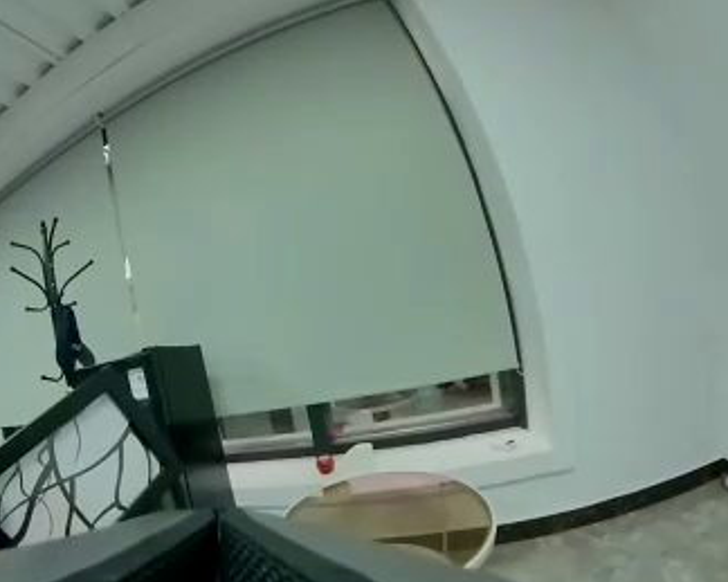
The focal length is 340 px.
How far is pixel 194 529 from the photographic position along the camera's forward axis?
0.222ft

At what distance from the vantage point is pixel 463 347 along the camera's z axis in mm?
1466

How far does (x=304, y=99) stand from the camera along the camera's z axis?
1.568m

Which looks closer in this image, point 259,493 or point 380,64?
point 259,493

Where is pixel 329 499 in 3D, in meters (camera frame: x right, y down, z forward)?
(-0.077, 0.711, 1.056)

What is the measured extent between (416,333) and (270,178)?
3.073 feet

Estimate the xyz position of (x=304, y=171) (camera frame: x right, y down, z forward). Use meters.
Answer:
(-0.243, -0.541, 1.538)

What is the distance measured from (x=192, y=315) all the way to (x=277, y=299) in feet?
1.442

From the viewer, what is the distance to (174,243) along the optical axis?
4.981 feet

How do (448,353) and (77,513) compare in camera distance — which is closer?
(77,513)

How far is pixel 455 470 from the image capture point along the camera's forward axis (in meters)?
1.238

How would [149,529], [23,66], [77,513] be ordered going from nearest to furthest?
[149,529]
[77,513]
[23,66]

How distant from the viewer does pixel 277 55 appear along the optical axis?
159.6 centimetres

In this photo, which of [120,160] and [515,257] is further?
[120,160]

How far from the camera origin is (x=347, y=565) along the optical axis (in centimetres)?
6.1

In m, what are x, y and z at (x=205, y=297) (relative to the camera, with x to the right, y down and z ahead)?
(-0.733, 0.016, 1.495)

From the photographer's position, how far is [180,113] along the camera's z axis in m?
1.581

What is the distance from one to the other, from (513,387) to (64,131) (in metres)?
2.871

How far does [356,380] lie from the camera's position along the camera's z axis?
1456mm

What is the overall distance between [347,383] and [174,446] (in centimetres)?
77.6

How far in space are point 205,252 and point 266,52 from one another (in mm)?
1098

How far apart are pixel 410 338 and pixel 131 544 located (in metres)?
1.446

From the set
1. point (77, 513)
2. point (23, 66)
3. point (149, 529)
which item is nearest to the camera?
point (149, 529)
